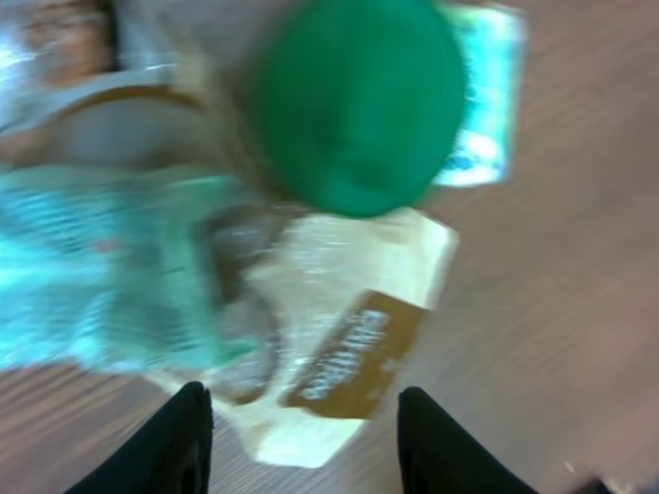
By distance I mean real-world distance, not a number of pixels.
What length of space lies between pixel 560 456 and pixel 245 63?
1.194ft

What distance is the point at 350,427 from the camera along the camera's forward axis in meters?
0.235

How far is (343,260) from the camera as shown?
18.0cm

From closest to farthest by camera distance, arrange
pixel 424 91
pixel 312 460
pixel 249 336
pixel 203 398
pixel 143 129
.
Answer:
pixel 203 398 < pixel 424 91 < pixel 143 129 < pixel 249 336 < pixel 312 460

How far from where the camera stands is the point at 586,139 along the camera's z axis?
0.833 ft

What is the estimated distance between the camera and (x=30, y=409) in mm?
212

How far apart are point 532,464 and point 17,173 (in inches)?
14.92

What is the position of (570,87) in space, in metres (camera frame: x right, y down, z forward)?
(0.128, -0.085, 0.239)

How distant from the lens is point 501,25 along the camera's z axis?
0.609ft

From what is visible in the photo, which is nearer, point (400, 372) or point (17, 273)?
point (17, 273)

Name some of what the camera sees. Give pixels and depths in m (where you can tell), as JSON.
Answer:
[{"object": "brown-and-white pouch", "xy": [353, 342], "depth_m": 0.202}, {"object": "teal mesh bag", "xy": [44, 261]}]

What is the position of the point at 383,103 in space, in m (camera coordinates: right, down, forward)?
(0.015, -0.040, 0.125)

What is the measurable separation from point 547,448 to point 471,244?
0.647ft

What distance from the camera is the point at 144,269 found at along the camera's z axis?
13.6 centimetres

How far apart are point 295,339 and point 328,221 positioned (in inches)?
2.25

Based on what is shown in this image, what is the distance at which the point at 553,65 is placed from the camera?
0.231 m

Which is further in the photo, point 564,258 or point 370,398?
point 564,258

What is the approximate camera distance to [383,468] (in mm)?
298
